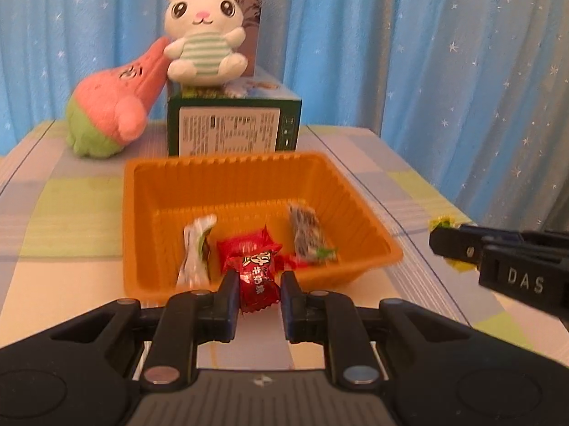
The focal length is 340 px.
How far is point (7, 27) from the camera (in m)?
0.718
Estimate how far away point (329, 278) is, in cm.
33.2
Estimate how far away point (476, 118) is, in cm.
82.2
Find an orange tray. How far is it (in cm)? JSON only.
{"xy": [249, 191], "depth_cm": 46.2}
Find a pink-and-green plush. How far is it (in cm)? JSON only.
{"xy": [110, 105], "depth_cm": 49.2}
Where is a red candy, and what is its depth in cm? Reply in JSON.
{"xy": [256, 269], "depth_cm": 15.4}
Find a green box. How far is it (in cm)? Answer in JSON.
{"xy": [249, 115], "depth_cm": 49.9}
